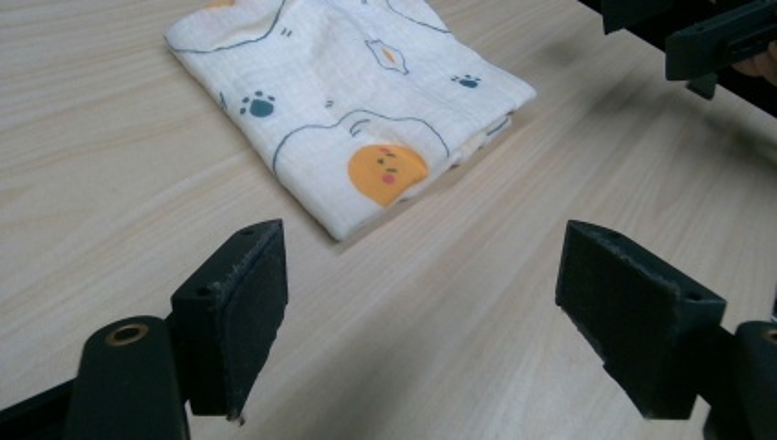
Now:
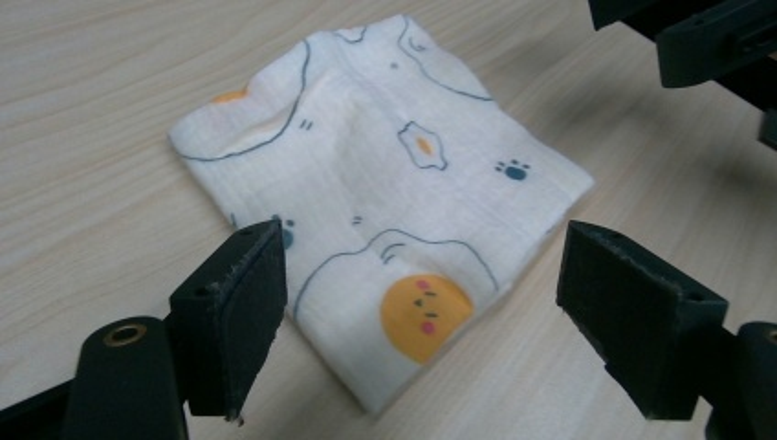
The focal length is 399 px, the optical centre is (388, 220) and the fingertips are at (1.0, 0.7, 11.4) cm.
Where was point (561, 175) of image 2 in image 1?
[508, 85]
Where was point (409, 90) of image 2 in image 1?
[377, 20]
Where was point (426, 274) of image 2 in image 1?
[388, 144]
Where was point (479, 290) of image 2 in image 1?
[433, 154]
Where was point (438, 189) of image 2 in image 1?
[400, 84]
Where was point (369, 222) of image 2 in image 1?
[340, 105]
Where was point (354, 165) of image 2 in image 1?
[327, 62]
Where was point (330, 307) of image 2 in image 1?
[304, 158]
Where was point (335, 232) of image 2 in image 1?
[310, 110]
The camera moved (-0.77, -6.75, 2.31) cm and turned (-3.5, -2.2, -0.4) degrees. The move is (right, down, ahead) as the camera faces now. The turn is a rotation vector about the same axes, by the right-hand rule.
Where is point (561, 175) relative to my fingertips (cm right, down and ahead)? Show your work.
Same point in image 1: (508, 85)
Lens distortion: small
With the camera's turn undone = (508, 85) rotated by (3.5, 2.2, 0.4) degrees = (529, 56)
Parallax in y = 56 - 175 = -119 px
Pixels from centre = 56 - 220 = -164 px
Depth = (focal length × move down - pixels from centre × move ahead) / parallax = (399 × (-6.75) - (-164) × 2.31) / (-119) = (-2693.25 - (-378.84)) / (-119) = -2314.41 / (-119) = 19.4 cm
Right of the camera = (x - centre x) × depth / focal length = (561 - 388) × 19.4 / 399 = 8.4 cm
Down from the camera = (y - centre y) × depth / focal length = (175 - 220) × 19.4 / 399 = -2.2 cm
From the fingertips = (right, down, depth) - fingertips = (8.4, -2.2, 19.4) - (1.0, 0.7, 11.4) = (7.4, -2.9, 8.0) cm
If I closed now, would that point be between the fingertips? no
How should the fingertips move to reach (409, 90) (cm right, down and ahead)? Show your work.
Same point in image 1: (377, 20)
Lens distortion: small
With the camera's turn undone = (377, 20) rotated by (3.5, 2.2, 0.4) degrees = (394, -11)
Parallax in y = -11 - 90 = -101 px
Pixels from centre = -11 - 220 = -231 px
Depth = (focal length × move down - pixels from centre × move ahead) / parallax = (399 × (-6.75) - (-231) × 2.31) / (-101) = (-2693.25 - (-533.61)) / (-101) = -2159.64 / (-101) = 21.4 cm
Right of the camera = (x - centre x) × depth / focal length = (409 - 388) × 21.4 / 399 = 1.1 cm
Down from the camera = (y - centre y) × depth / focal length = (90 - 220) × 21.4 / 399 = -7.0 cm
From the fingertips = (right, down, depth) - fingertips = (1.1, -7.0, 21.4) - (1.0, 0.7, 11.4) = (0.1, -7.7, 10.0) cm
If I closed now, would that point be between the fingertips? no
